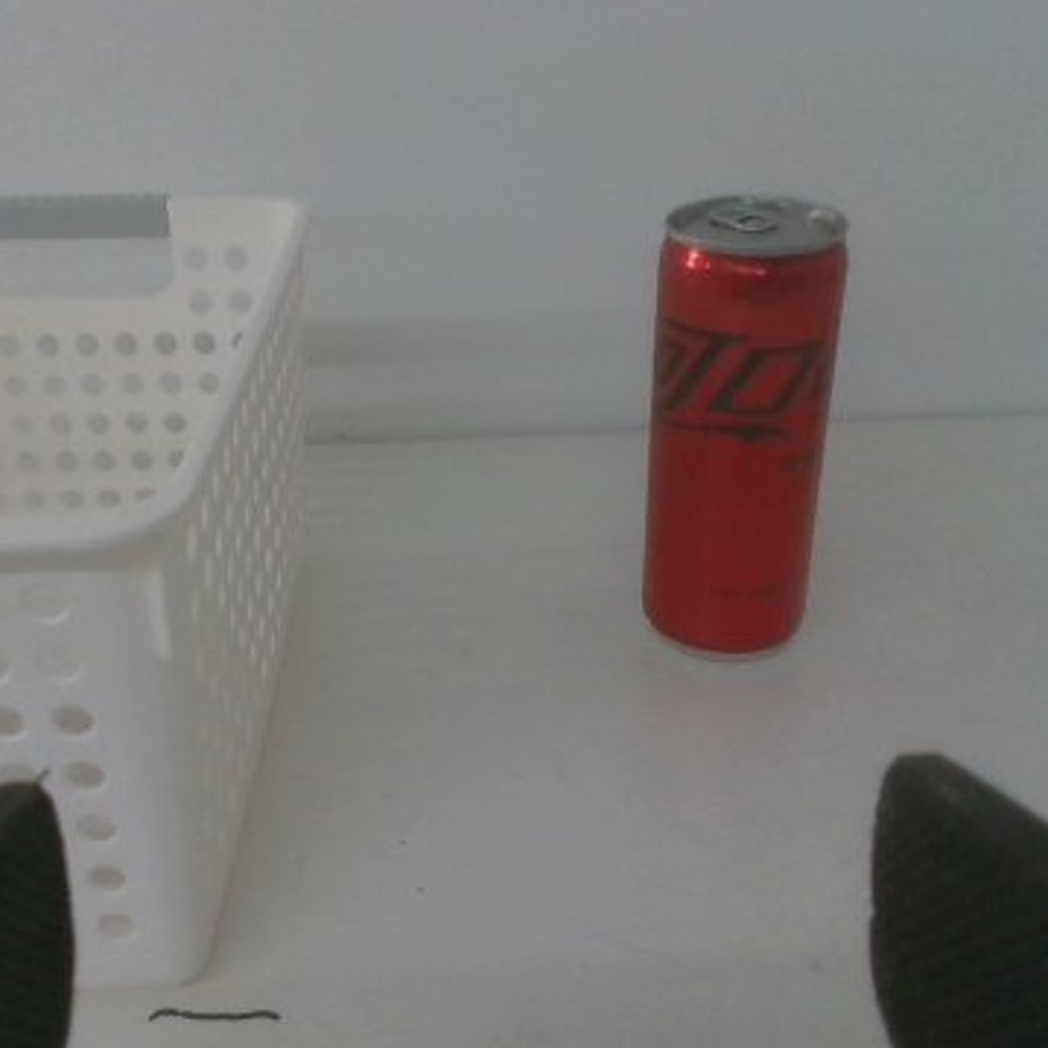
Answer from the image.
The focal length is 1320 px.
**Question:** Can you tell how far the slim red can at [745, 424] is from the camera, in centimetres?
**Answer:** Approximately 40.8 cm.

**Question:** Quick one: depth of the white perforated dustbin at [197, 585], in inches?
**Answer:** The camera is 12.1 in from the white perforated dustbin at [197, 585].

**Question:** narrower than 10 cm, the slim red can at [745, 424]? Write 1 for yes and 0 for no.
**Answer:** 1

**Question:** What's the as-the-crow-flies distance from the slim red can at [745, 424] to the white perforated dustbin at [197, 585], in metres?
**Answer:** Roughly 0.187 m.

